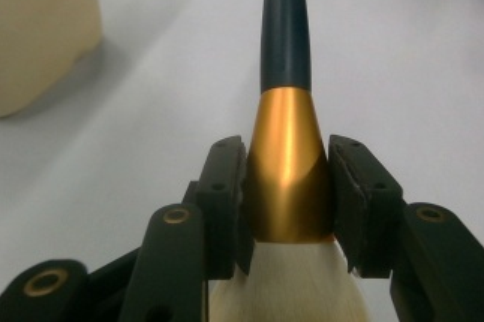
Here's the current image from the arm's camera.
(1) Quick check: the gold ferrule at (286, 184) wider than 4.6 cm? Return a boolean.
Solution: False
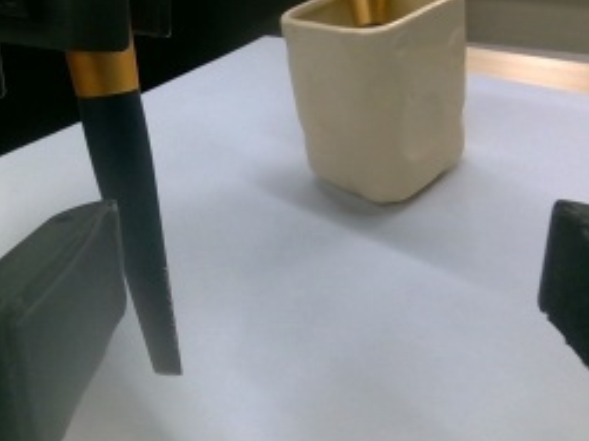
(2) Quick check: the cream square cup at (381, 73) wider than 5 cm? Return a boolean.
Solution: True
